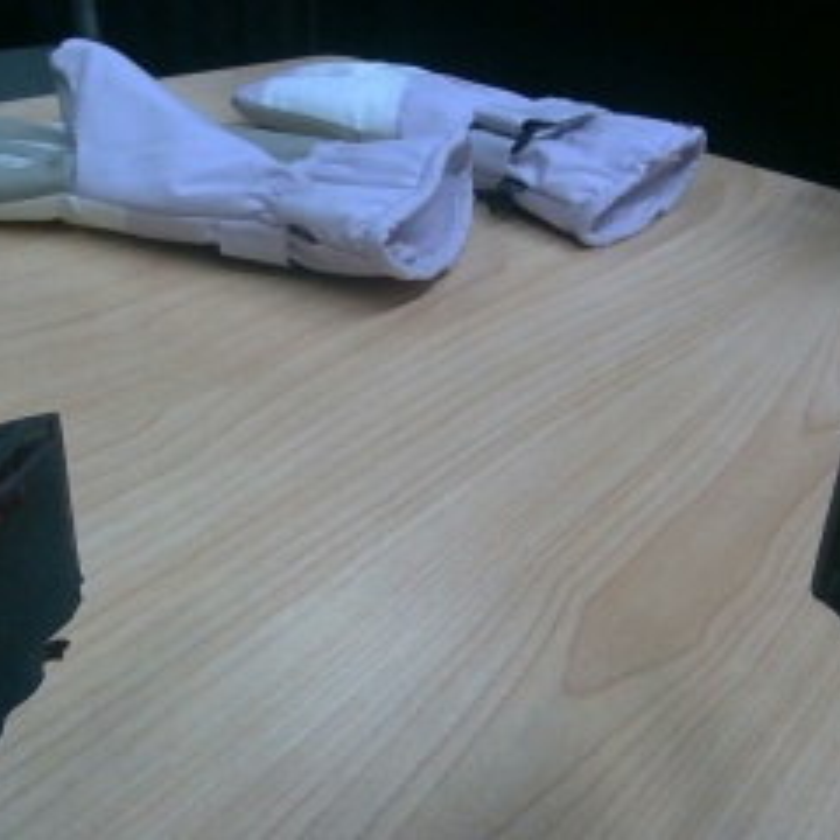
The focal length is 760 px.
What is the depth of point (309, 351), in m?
0.248
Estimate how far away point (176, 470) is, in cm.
19.7
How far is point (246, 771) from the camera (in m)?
0.133
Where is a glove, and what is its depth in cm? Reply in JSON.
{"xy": [589, 166], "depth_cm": 32.1}
